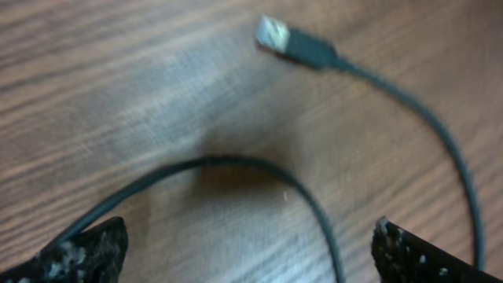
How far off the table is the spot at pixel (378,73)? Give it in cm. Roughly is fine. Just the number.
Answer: 0
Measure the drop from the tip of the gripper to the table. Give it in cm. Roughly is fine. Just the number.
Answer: 4
